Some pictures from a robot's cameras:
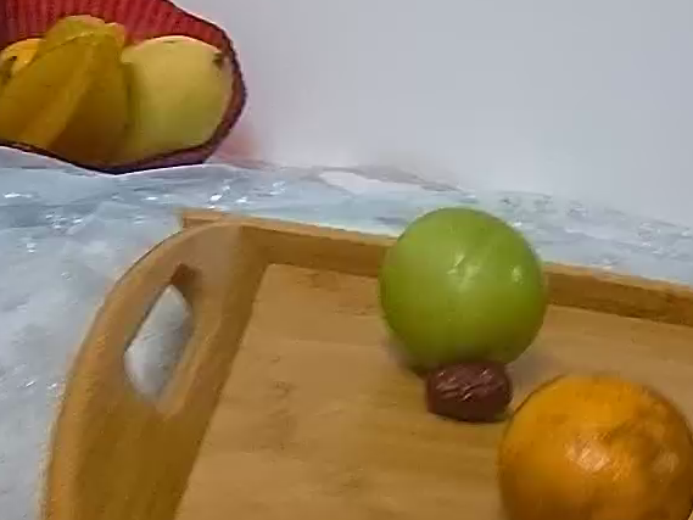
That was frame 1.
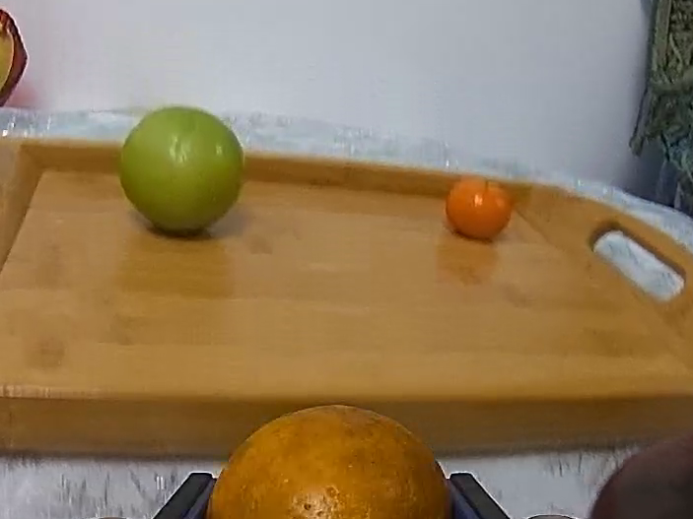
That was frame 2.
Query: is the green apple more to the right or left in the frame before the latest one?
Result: right
